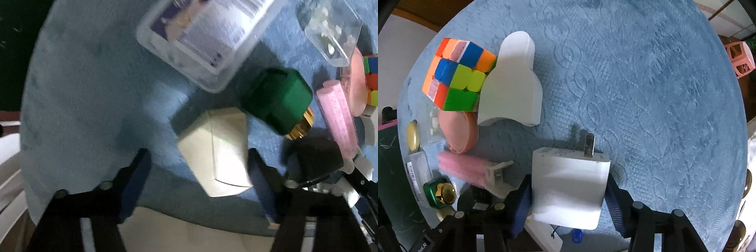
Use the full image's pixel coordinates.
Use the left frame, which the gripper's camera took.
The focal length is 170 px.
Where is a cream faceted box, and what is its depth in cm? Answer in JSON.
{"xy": [218, 152], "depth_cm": 10.6}
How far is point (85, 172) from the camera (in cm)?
13.7
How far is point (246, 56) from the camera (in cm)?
12.8
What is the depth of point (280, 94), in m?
0.098
